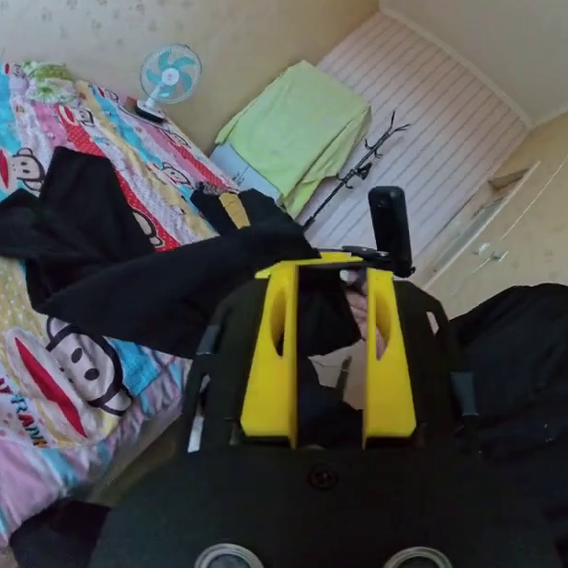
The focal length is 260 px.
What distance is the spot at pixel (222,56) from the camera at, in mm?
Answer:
1445 mm, roughly.
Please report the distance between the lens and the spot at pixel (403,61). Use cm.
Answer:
184.0 cm from the camera.
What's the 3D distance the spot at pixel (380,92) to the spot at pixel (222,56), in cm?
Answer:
Looks like 150.8 cm.
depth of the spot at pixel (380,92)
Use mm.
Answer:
1986 mm.
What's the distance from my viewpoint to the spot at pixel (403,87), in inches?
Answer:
About 75.4 in from the camera.
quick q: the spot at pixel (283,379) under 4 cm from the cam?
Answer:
Nope
